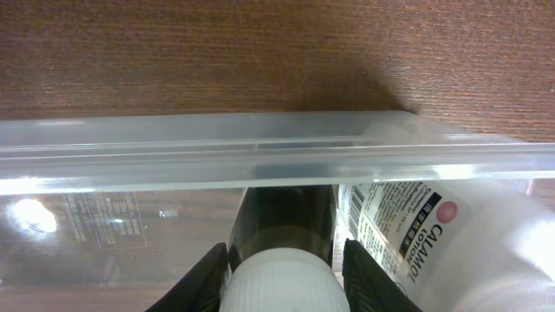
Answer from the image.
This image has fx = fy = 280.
Q1. To centre the container located at (149, 226), which direction would be productive to pan, right or left?
A1. Left

Q2. Suppose the left side of the image were blacked out. Would the part of the container located at (149, 226) be hidden?
A2. Yes

